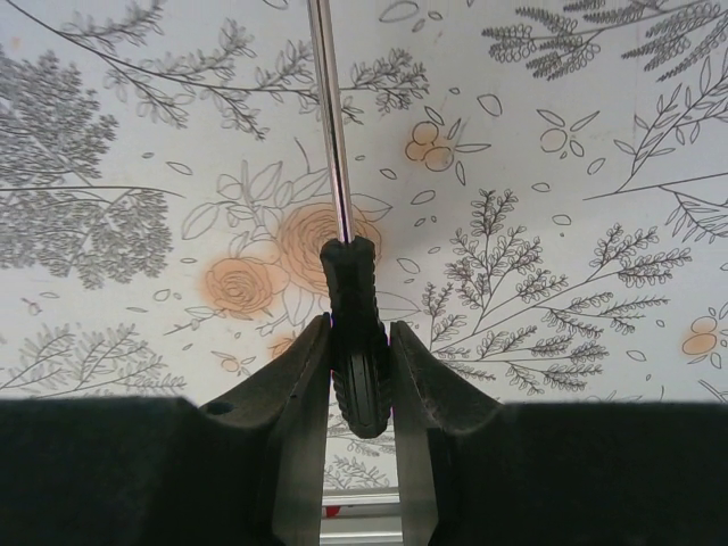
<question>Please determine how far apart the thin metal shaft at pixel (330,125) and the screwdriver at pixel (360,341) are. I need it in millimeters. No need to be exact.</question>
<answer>I'd say 63 millimeters.</answer>
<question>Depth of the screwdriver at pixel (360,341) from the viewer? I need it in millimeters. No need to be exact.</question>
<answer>135 millimeters, roughly.</answer>
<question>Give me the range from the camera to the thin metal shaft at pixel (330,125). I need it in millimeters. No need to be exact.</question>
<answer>About 122 millimeters.</answer>
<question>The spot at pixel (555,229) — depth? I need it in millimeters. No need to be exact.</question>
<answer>That's 160 millimeters.</answer>
